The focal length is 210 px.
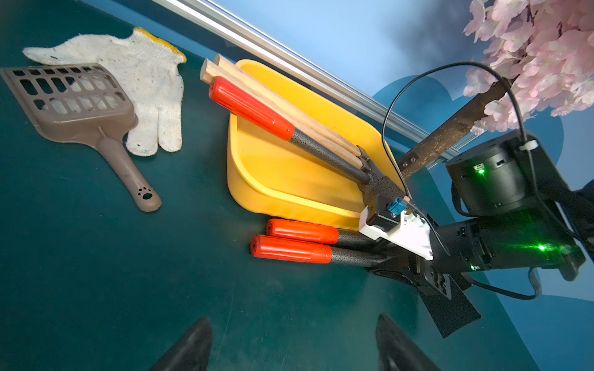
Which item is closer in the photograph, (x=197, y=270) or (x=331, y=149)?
(x=197, y=270)

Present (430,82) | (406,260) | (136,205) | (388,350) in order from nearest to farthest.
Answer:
(388,350), (136,205), (406,260), (430,82)

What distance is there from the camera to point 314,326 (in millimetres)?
251

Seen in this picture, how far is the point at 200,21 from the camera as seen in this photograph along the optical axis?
30.8cm

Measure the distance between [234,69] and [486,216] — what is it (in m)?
0.325

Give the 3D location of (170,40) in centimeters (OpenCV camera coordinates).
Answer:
(-20.9, -25.8, 35.4)

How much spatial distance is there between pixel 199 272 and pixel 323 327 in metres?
0.161

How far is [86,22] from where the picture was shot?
0.929 ft

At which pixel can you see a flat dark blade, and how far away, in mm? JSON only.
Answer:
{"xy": [450, 308], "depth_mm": 263}

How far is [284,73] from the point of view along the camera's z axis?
41.3cm

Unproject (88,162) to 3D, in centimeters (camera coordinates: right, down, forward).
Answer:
(-20.5, -3.8, 20.8)

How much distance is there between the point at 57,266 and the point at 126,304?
5.9 cm

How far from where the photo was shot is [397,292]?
35.6 cm

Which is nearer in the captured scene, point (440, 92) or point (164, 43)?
point (164, 43)

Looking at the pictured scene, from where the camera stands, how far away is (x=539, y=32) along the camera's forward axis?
310 millimetres

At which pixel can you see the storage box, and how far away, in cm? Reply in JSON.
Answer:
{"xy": [251, 198], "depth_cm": 24.2}

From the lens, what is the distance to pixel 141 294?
0.183 m

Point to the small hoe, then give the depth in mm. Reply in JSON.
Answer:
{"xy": [291, 249], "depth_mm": 256}

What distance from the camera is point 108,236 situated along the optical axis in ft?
0.623

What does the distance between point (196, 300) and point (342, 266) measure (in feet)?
0.673
